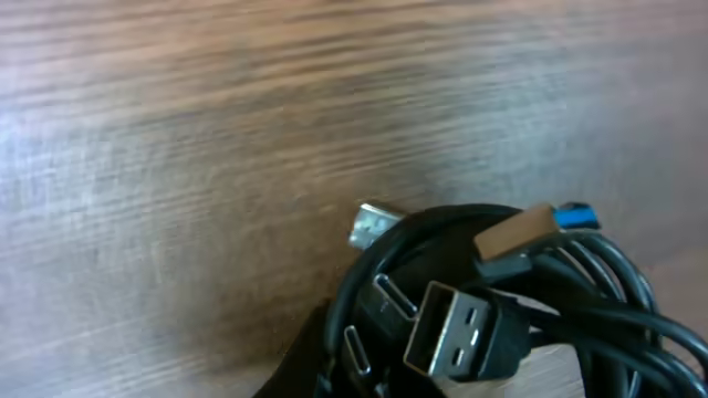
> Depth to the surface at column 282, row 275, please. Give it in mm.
95 millimetres
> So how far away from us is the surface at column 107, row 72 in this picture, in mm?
78 millimetres
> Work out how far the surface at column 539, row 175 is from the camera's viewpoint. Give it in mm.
112 millimetres
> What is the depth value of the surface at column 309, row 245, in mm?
96 millimetres
